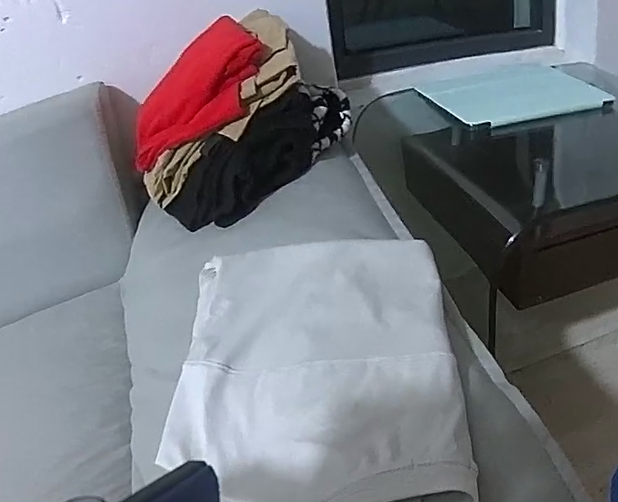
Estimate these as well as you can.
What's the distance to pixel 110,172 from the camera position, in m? 0.765
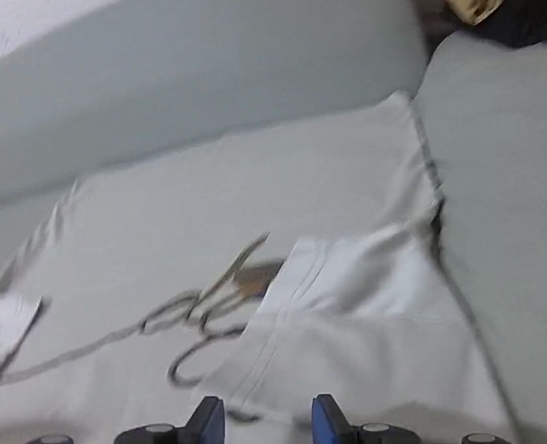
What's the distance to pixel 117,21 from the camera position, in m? 0.635
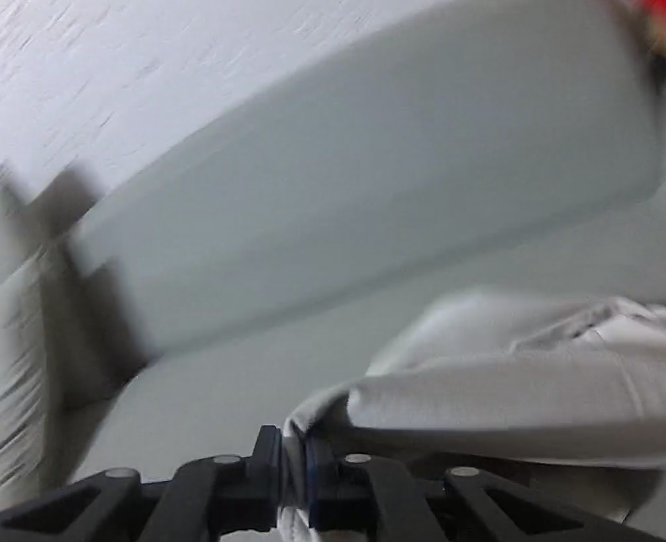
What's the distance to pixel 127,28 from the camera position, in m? 0.621
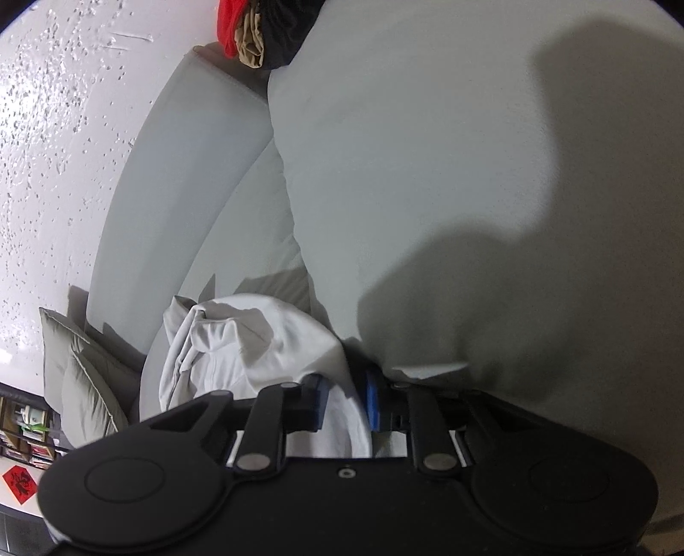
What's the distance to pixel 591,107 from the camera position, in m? 0.084
